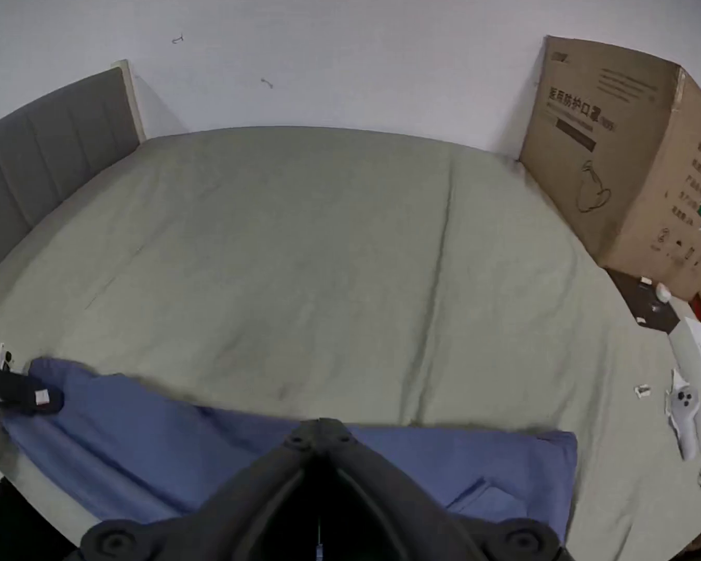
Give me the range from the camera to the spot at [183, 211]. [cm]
About 52 cm.
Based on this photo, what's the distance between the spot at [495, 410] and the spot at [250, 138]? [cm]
About 96 cm.
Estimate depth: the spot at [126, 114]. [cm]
About 83 cm.
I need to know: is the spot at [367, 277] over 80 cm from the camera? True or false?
False.
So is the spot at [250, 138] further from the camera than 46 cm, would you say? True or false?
True.
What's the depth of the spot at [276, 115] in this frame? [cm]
About 96 cm.
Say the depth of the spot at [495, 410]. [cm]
About 29 cm.
